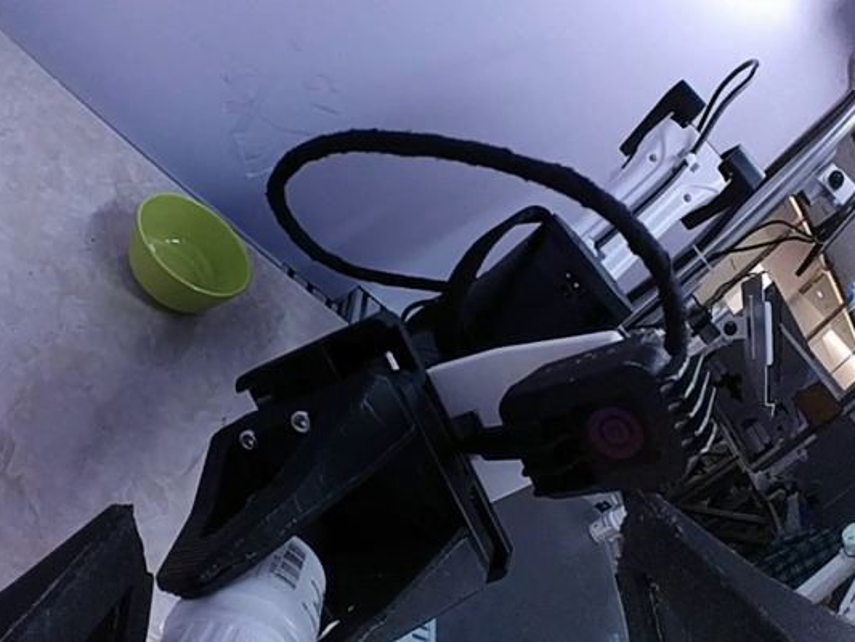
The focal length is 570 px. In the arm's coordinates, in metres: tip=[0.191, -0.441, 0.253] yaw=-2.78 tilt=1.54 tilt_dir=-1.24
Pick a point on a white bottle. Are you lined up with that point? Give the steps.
White bottle: pixel (275, 602)
Spot straight below the gripper: (290, 590)
Gap right in the picture ≈ -0.004 m
Gap up in the picture ≈ -0.006 m
Picture right, in the arm's axes = (cos(yaw), sin(yaw)) = (cos(-2.78), sin(-2.78)) = (-0.935, -0.354)
Picture up, in the arm's axes = (-sin(yaw), cos(yaw)) = (0.354, -0.935)
Move = gap right × picture right + gap up × picture up = -0.004 × (-0.935, -0.354) + (-0.006) × (0.354, -0.935) = (0.002, 0.007) m
Goal = tip + move = (0.191, -0.441) + (0.002, 0.007) = (0.193, -0.434) m
Length of the move = √(0.002² + 0.007²) = 0.007 m
Lined up (within 0.02 m)? 0.007 < 0.02, so yes
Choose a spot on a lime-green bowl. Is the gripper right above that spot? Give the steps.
Lime-green bowl: pixel (190, 260)
Spot straight below the gripper: (290, 590)
Gap right in the picture ≈ -0.026 m
Gap up in the picture ≈ 0.372 m
Picture right, in the arm's axes = (cos(yaw), sin(yaw)) = (cos(-2.78), sin(-2.78)) = (-0.935, -0.354)
Picture up, in the arm's axes = (-sin(yaw), cos(yaw)) = (0.354, -0.935)
Move = gap right × picture right + gap up × picture up = -0.026 × (-0.935, -0.354) + 0.372 × (0.354, -0.935) = (0.156, -0.339) m
Goal = tip + move = (0.191, -0.441) + (0.156, -0.339) = (0.347, -0.780) m
Length of the move = √(0.156² + (-0.339)²) = 0.373 m
Lined up (within 0.02 m)? 0.373 ≥ 0.02, so no
